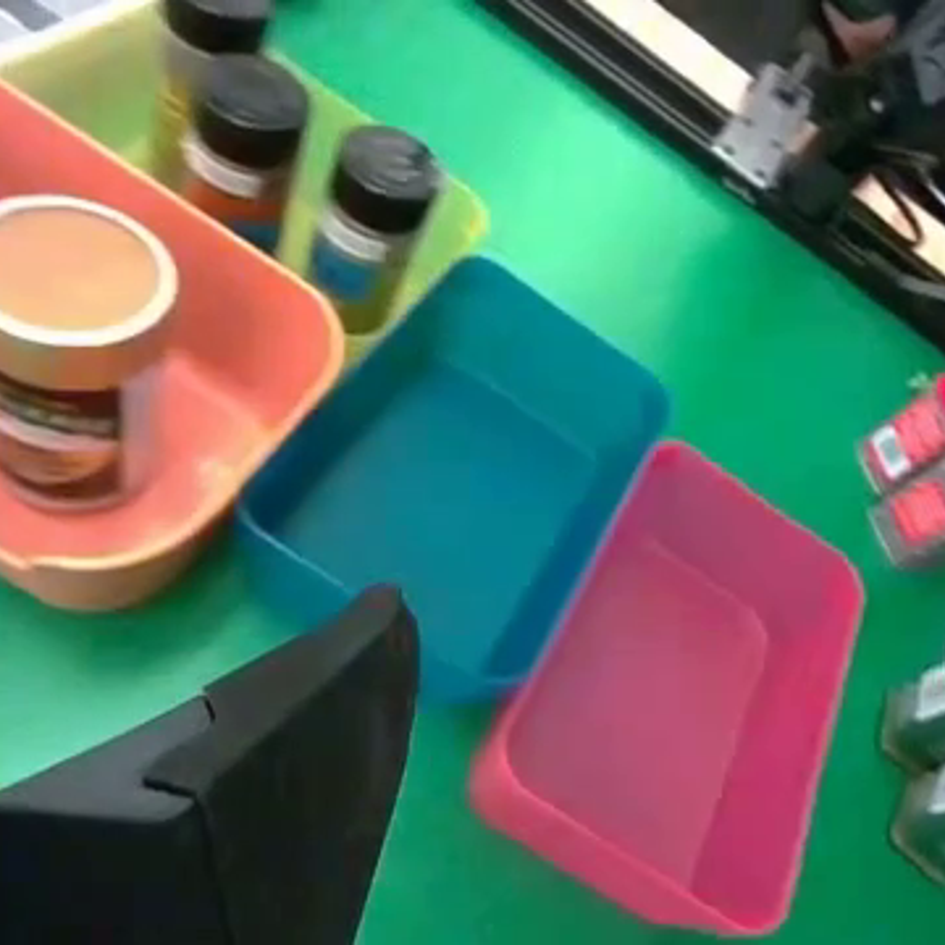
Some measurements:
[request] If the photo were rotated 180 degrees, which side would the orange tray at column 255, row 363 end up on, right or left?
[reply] right
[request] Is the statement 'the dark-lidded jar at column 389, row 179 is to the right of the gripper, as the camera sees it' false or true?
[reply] false
